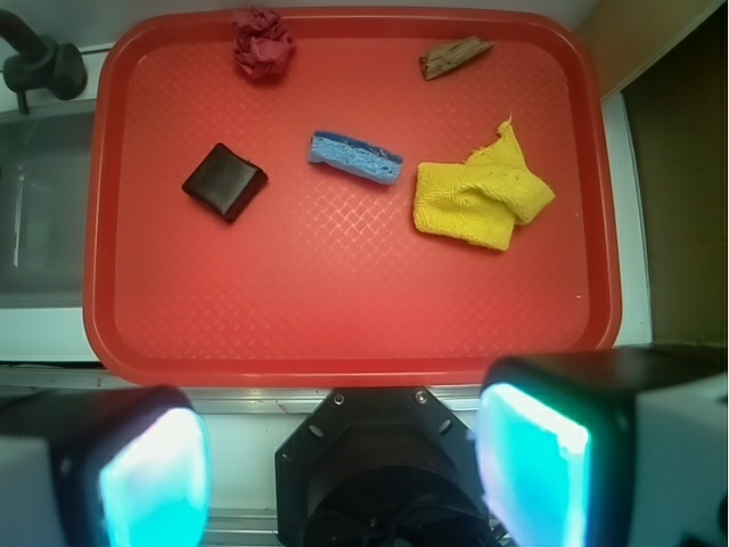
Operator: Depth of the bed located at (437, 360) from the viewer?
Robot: I don't see a bed.
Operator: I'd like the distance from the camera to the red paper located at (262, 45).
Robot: Estimated at 11.3 inches.
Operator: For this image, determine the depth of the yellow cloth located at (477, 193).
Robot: Maybe 11.1 inches.
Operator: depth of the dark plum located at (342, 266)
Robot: I don't see a dark plum.
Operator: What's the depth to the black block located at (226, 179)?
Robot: Approximately 11.0 inches.
